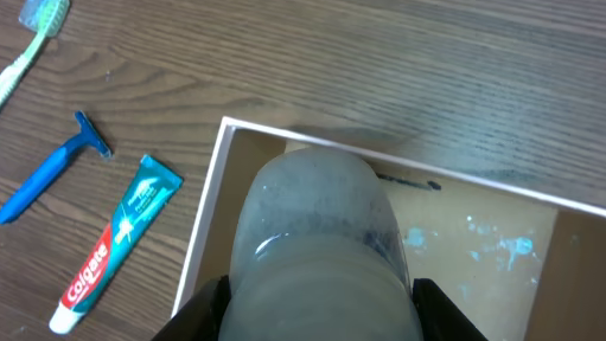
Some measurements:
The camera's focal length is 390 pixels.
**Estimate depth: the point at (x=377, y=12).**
26.0 cm

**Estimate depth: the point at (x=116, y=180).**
30.7 cm

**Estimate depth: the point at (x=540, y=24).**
23.5 cm

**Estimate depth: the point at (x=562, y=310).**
23.0 cm

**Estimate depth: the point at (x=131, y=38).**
30.6 cm

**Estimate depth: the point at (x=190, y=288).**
18.4 cm

